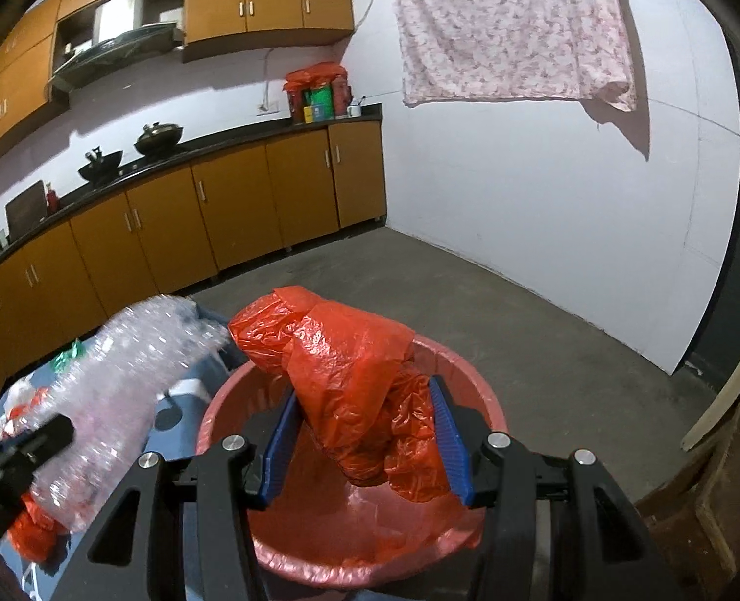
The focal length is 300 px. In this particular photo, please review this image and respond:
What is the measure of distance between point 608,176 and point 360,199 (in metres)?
1.418

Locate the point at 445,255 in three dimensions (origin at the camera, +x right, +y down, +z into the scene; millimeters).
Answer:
(413, -248, 1613)

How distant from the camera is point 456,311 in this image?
1.174m

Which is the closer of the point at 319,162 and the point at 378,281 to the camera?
the point at 378,281

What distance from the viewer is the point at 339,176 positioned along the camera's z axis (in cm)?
167.1

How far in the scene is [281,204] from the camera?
156.9cm

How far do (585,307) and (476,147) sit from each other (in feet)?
2.759

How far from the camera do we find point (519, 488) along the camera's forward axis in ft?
0.176

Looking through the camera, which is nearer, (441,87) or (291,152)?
(441,87)

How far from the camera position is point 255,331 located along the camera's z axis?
0.415ft

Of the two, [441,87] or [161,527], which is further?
[441,87]

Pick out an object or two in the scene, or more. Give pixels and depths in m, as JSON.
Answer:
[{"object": "red bag", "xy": [353, 376], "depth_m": 0.102}, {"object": "basin", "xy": [486, 396], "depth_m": 0.251}]

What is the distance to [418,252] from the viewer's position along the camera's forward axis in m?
1.654

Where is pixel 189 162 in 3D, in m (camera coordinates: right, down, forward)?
(-0.888, -0.687, 1.188)

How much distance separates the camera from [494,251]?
1346 mm

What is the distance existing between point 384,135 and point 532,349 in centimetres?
147.0

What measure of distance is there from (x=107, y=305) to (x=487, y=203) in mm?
2026

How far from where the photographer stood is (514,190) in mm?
1114
